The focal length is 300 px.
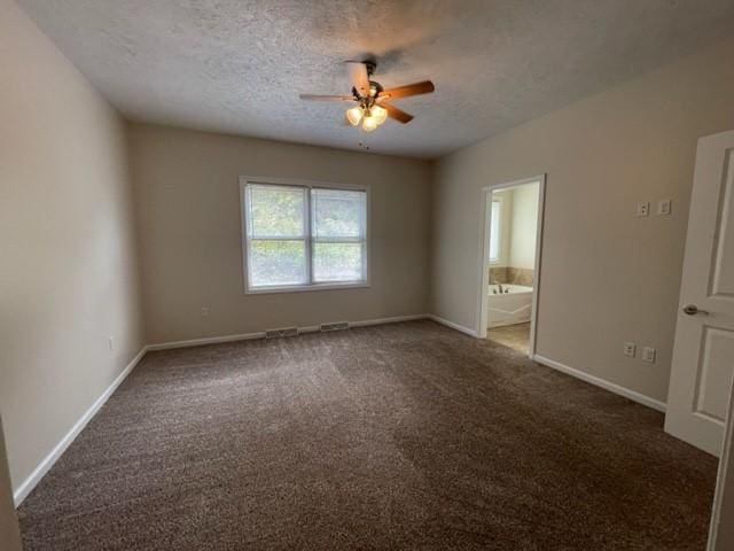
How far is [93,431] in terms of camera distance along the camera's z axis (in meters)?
2.15

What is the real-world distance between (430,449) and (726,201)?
2.38 m

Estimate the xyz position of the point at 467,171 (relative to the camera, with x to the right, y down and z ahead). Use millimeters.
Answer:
(1409, -1457, 4219)

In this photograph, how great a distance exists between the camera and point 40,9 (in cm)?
174

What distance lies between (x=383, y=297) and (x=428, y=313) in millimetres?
935

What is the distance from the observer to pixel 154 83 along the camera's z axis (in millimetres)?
2551

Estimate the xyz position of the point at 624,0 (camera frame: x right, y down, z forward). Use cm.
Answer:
(142, -152, 166)

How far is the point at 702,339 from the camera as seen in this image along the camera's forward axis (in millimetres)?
1971

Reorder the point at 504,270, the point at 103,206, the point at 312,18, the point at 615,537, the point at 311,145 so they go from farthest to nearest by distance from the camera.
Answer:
1. the point at 504,270
2. the point at 311,145
3. the point at 103,206
4. the point at 312,18
5. the point at 615,537

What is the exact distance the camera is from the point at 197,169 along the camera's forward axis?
145 inches

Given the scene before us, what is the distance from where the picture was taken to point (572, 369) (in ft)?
9.89

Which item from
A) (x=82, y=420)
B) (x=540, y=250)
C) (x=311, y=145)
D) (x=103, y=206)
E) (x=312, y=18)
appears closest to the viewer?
(x=312, y=18)

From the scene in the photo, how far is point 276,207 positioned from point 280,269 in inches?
33.7

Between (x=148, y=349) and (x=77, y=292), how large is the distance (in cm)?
169

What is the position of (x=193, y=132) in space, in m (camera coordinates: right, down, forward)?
(-2.09, -1.72, 3.62)

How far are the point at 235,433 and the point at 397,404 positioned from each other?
124 cm

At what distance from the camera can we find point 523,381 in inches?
114

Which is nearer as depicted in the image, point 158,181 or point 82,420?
point 82,420

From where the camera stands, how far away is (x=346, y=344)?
12.8 ft

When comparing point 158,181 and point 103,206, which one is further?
point 158,181

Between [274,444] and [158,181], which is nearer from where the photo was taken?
[274,444]

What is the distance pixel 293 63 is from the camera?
2.26m

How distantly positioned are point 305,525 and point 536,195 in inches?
233
